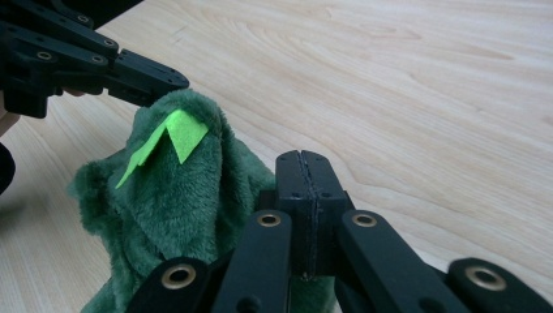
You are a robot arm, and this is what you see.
So how far away from us is the spot at pixel (397, 97) in this picture? I need it in cm. 22.0 centimeters
Is the cloth seen at (176, 196) further away from the camera than the spot at pixel (402, 131)? Return a boolean. False
So how far away from us is the spot at pixel (551, 180) in this picture? I need it in cm. 16.0 centimeters
Does the spot at pixel (168, 159) lie farther from the camera than the spot at pixel (338, 106)? Return a boolean. False
Quick one: depth of the spot at pixel (407, 14)? I need it in cm. 28.1 centimeters
